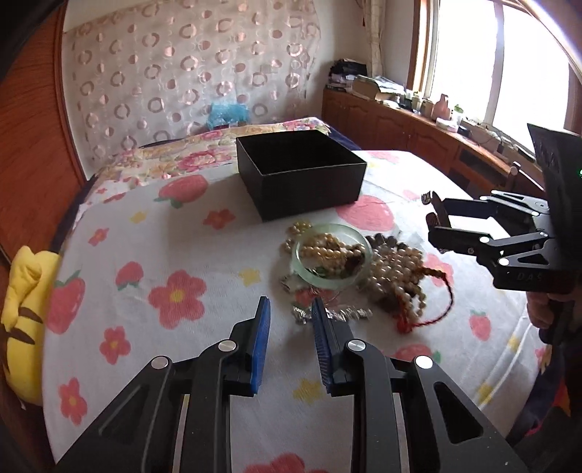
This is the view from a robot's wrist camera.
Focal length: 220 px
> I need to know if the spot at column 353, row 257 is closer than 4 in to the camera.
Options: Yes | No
No
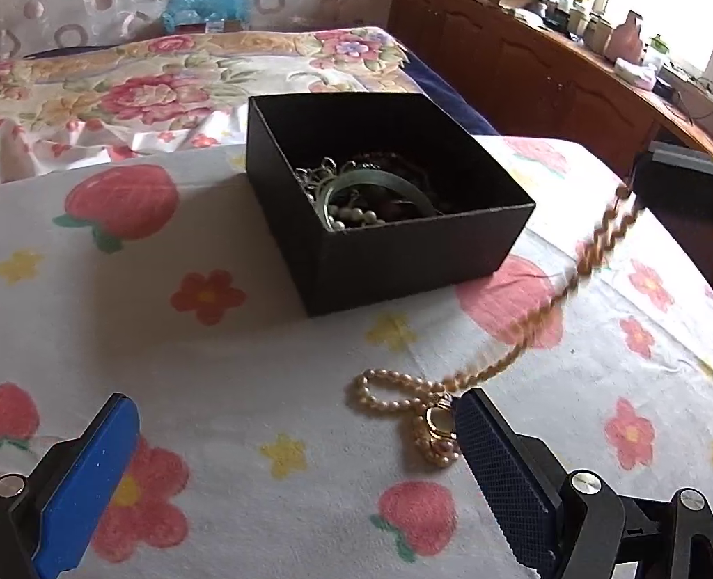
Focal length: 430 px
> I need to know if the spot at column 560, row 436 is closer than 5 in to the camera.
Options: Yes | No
No
